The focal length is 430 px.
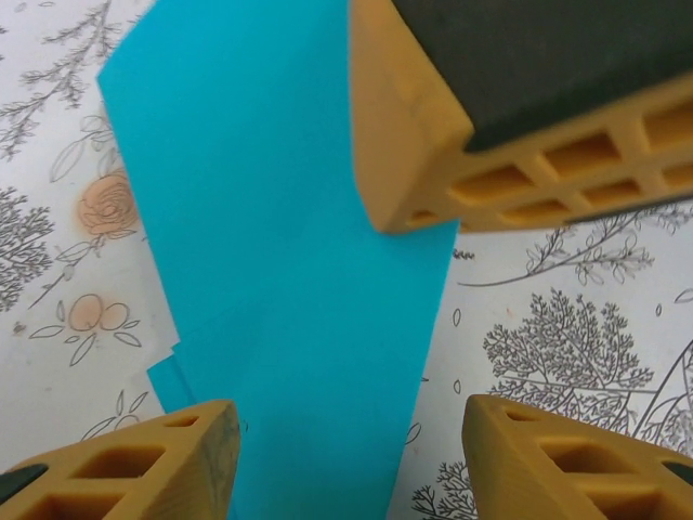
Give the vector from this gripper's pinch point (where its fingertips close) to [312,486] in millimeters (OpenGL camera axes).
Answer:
(-9, -22, -12)

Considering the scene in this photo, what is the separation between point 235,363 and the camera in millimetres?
117

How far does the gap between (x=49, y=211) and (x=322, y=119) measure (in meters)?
0.12

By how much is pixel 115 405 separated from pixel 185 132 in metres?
0.09

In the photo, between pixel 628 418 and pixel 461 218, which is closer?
pixel 461 218

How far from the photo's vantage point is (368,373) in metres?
0.10

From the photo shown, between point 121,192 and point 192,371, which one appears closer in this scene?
point 192,371

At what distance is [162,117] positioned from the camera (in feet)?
0.45

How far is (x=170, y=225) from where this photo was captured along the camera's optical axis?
0.13 m

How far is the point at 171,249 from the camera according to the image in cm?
13.3

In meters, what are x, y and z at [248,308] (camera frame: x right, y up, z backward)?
(-0.025, -0.013, -0.115)

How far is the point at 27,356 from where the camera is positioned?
135 millimetres

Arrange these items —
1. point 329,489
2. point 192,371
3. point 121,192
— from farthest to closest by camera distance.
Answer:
point 121,192
point 192,371
point 329,489

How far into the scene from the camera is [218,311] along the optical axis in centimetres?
12.2

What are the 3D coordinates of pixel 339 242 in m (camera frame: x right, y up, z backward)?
(-0.001, 0.004, -0.100)

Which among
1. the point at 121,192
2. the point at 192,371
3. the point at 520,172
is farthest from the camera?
the point at 121,192

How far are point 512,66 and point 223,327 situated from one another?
99 mm

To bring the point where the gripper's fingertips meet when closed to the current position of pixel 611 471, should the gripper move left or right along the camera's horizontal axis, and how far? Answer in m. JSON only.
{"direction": "right", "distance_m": 0.040}

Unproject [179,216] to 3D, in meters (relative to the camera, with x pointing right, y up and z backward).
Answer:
(-0.050, 0.014, -0.132)

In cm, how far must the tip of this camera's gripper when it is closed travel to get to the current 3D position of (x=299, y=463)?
2.4

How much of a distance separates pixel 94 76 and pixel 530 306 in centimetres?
19.9

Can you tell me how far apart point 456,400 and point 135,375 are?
98 mm

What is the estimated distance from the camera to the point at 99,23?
198 mm

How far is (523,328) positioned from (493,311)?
0.034 feet

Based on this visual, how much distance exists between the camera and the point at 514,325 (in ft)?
0.44

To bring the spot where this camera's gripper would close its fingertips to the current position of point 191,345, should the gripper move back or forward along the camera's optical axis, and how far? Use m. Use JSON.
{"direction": "forward", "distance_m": 0.033}

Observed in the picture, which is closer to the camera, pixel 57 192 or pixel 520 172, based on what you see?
pixel 520 172
